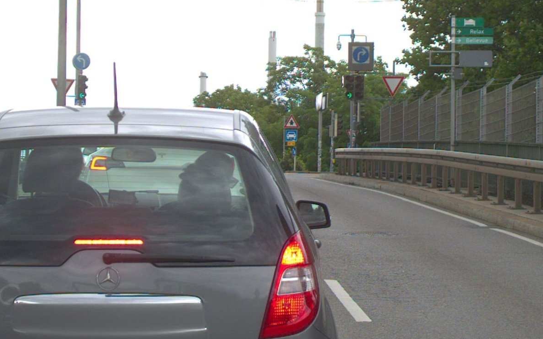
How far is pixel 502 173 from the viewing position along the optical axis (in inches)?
1064

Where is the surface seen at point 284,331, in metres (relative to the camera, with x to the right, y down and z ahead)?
(0.05, 0.60, 5.85)

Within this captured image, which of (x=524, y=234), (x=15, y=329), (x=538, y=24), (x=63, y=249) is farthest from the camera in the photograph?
(x=538, y=24)

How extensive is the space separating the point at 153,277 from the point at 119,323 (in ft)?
0.69

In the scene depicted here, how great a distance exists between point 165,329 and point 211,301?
19 centimetres

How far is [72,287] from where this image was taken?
5694mm

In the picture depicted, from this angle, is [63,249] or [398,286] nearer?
[63,249]

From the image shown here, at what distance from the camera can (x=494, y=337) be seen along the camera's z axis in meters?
11.3

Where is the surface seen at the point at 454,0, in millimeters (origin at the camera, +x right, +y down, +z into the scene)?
(4701, -4307, 40476)

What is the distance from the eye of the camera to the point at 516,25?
39072mm

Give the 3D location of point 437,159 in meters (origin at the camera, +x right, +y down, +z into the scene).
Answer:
(3.54, -0.21, 33.69)

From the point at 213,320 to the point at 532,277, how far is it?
1026 cm

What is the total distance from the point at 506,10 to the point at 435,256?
22585 mm

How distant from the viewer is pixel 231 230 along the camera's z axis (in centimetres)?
616

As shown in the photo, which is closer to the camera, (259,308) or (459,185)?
(259,308)

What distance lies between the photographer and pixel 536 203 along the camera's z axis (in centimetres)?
2501

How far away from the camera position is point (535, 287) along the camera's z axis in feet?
47.9

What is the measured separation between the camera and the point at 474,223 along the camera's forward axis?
2391 cm

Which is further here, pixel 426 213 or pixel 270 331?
pixel 426 213

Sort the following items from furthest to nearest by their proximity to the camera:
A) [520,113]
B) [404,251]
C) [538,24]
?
[538,24] → [520,113] → [404,251]

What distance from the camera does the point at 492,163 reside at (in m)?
28.0

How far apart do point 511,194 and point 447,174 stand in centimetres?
350

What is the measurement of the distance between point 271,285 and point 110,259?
0.59 m
